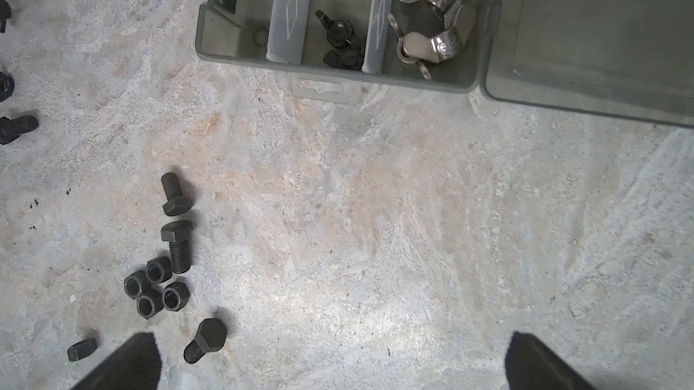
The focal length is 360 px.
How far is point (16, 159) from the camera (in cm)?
39.3
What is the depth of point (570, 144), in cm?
24.1
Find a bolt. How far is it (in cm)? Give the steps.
Pixel: (211, 334)
Opposite edges: (194, 363), (220, 320)
Span in pixels = sqrt((220 - 194)**2 + (363 - 320)**2) = 50 px
Actual span ~ 4.3 cm
Distance from the camera = focal length * actual span / span in pixels = 360 * 4.3 / 50 = 31.0 cm
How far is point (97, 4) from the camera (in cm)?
35.6
